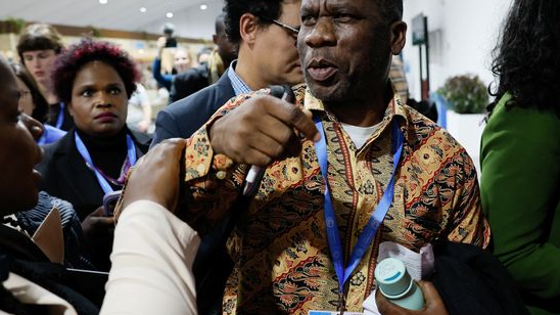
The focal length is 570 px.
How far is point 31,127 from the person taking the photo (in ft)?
4.20

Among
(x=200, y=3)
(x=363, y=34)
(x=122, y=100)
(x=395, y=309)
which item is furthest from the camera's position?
(x=200, y=3)

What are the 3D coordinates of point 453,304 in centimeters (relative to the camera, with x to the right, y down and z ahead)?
(37, 31, 120)

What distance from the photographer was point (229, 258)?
1397mm

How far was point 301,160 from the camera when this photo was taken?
4.61ft

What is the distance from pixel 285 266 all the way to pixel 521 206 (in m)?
0.60

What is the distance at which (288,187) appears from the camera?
4.51ft

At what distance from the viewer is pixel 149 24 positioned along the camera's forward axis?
94.7 feet

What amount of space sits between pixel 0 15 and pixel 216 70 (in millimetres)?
17065

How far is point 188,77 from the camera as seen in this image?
175 inches

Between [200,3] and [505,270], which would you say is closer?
[505,270]

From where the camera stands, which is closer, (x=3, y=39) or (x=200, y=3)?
(x=3, y=39)

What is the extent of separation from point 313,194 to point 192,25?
2899 centimetres

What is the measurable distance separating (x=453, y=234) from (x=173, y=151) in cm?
75

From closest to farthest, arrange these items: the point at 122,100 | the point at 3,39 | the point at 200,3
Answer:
1. the point at 122,100
2. the point at 3,39
3. the point at 200,3

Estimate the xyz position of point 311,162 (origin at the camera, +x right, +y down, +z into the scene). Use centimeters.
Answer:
(8, 1, 141)

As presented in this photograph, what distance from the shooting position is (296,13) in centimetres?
239

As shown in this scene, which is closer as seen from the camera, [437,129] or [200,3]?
[437,129]

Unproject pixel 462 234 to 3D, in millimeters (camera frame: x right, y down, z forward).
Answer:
(460, 195, 1413)

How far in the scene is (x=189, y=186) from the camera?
1.13m

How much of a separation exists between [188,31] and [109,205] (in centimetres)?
2817

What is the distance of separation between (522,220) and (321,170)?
51 cm

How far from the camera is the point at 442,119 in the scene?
8.15 meters
